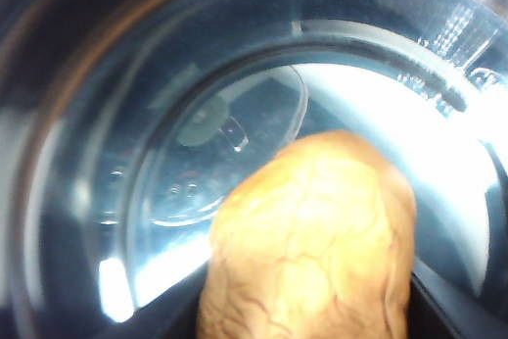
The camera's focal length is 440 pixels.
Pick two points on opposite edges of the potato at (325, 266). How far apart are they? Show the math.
True size ≈ 4.3 cm
Opposite edges: (210, 260), (410, 271)
Apparent size = √((410 - 210)² + (271 - 260)²) = 200 px
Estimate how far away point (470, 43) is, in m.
0.136
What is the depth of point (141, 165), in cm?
15.6
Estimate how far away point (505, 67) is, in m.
0.132
